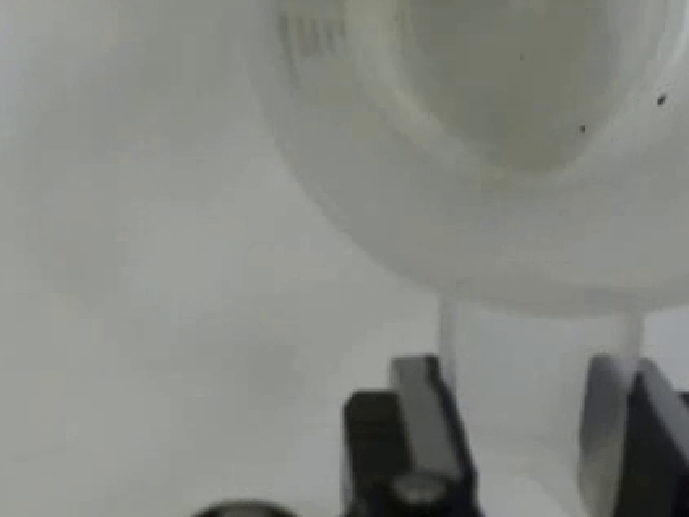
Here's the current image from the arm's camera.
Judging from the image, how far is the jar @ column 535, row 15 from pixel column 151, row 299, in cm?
Roughly 9.9cm in a straight line.
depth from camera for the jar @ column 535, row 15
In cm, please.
23.7cm from the camera.
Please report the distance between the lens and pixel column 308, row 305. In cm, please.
Maybe 25.5cm.
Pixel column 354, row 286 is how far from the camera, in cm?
Somewhere near 25.4cm.
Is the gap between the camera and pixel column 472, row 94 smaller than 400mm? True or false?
true
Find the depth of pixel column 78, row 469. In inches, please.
10.3in, roughly.
